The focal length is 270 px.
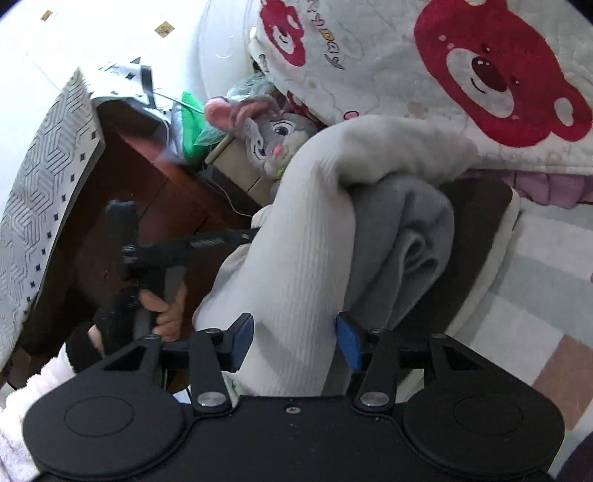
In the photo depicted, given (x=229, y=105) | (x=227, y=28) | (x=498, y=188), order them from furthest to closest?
(x=227, y=28), (x=229, y=105), (x=498, y=188)

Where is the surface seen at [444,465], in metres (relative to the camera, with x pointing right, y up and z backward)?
(0.028, -0.038, -0.033)

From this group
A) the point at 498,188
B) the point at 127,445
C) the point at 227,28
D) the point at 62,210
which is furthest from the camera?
the point at 227,28

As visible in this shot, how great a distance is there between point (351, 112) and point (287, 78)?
260mm

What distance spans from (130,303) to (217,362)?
0.254m

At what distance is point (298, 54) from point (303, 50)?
1.40 inches

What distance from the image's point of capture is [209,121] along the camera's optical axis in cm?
71.7

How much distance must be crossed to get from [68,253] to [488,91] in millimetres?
950

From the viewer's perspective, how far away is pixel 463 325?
24.6cm

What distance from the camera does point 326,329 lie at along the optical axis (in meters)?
0.127

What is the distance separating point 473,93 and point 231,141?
0.687 m

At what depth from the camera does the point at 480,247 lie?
0.825 feet

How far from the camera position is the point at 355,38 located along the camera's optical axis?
0.358m

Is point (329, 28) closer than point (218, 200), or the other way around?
point (329, 28)

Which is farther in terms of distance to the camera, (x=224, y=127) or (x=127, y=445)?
(x=224, y=127)

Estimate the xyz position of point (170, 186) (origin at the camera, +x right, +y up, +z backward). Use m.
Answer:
(-0.285, 0.163, -0.606)

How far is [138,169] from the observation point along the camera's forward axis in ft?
1.831

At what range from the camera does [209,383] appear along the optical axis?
2.46 inches

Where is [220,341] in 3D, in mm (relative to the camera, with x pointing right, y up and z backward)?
(-24, -31, -93)

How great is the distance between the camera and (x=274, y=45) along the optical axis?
0.596 meters

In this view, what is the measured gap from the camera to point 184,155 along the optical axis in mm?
757

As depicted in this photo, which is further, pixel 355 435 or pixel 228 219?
pixel 228 219

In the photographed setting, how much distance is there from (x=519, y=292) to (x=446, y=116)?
28.7cm
